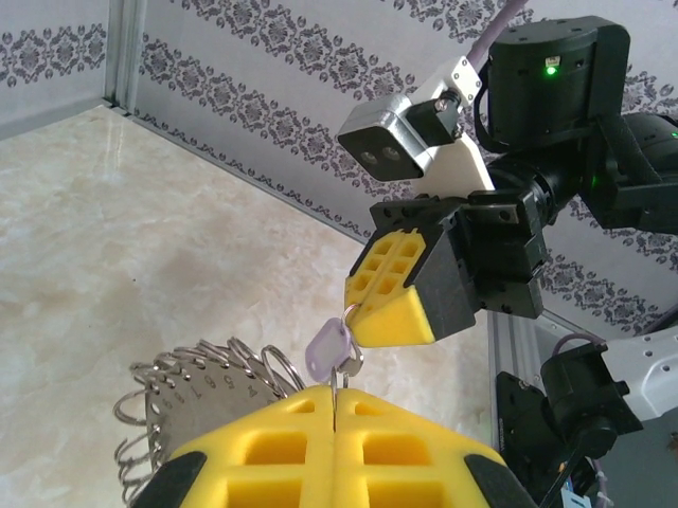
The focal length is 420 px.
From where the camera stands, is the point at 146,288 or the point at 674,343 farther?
the point at 146,288

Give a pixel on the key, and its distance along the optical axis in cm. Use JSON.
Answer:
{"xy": [328, 347], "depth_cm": 21.3}

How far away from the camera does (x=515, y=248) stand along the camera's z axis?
0.687 feet

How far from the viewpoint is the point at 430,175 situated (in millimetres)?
242

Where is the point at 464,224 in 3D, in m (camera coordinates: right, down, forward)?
(0.071, -0.017, 0.223)

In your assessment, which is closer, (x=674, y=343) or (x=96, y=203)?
(x=674, y=343)

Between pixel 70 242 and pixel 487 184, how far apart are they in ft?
1.42

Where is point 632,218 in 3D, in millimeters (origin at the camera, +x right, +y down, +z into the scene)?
(183, -24, 250)

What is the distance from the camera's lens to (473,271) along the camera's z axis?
0.23 metres

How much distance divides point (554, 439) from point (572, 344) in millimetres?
319

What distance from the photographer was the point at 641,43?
0.51m

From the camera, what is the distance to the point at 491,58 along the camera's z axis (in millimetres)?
241

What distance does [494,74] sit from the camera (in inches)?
9.54

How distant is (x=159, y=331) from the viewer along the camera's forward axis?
0.42m

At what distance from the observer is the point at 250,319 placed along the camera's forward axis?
47.2cm

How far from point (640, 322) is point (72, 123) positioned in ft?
3.17

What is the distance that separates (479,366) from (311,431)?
21.60 inches

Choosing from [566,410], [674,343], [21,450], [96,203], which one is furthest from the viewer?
[96,203]
